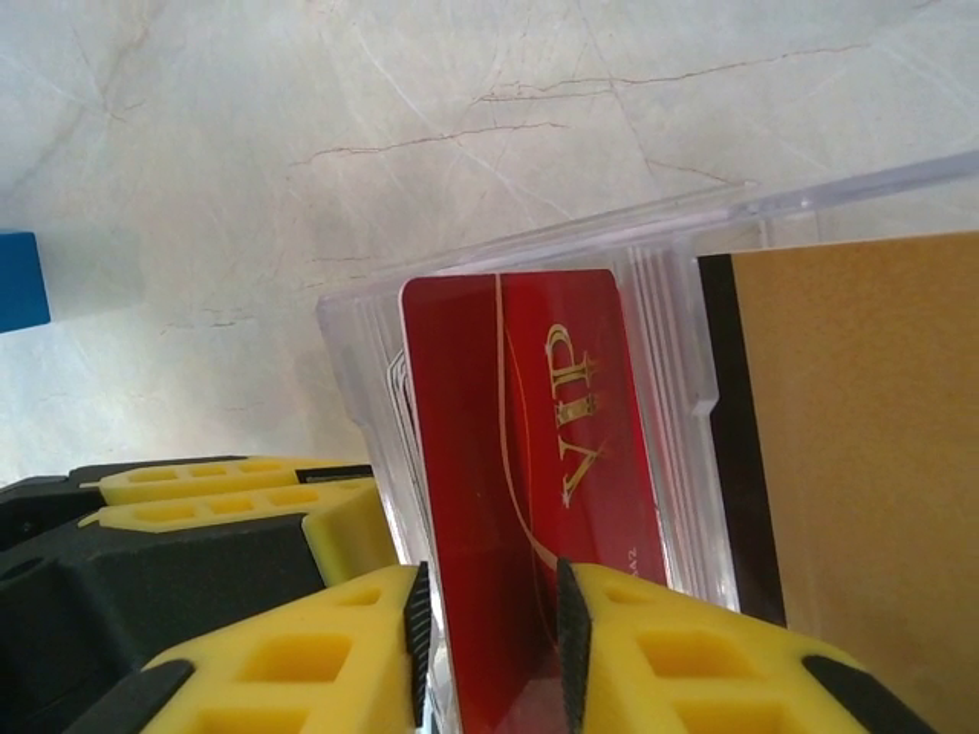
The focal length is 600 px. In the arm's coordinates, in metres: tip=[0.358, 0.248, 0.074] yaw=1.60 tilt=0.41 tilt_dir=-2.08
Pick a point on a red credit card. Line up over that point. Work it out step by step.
Red credit card: at (520, 444)
Spot straight below the gripper: (491, 595)
Error right in the image: about 0.002 m
Error up in the image: about 0.021 m
Image right, in the arm's axes = (cos(yaw), sin(yaw)) = (cos(1.60), sin(1.60)) = (-0.029, 1.000)
Image up, in the arm's axes = (-sin(yaw), cos(yaw)) = (-1.000, -0.029)
Move = error right * image right + error up * image up = 0.002 * (-0.029, 1.000) + 0.021 * (-1.000, -0.029) = (-0.021, 0.001) m
Goal = tip + move = (0.358, 0.248) + (-0.021, 0.001) = (0.337, 0.249) m
Distance to move = sqrt((-0.021)^2 + 0.001^2) = 0.021 m
Lined up to begin with (within 0.02 m)? 0.021 >= 0.02, so no
